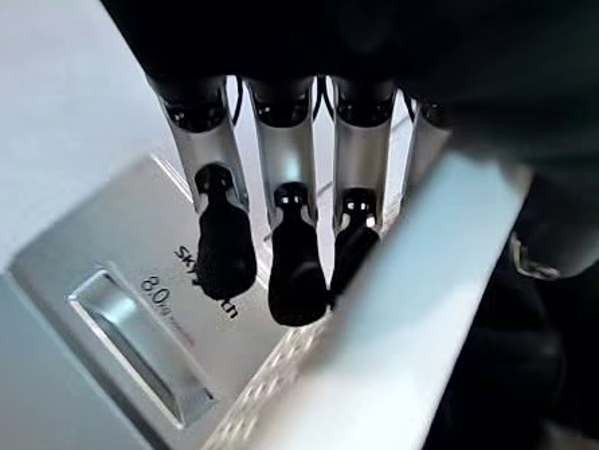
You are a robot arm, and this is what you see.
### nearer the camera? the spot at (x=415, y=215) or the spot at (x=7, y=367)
The spot at (x=415, y=215) is closer.

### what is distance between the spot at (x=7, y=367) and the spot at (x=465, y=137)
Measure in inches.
Around 12.3 inches.

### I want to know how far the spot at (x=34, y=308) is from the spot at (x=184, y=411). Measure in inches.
Roughly 4.6 inches.

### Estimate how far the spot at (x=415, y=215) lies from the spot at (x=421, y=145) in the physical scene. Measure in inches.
It comes to 1.0 inches.

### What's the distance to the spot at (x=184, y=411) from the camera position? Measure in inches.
10.8 inches or so.

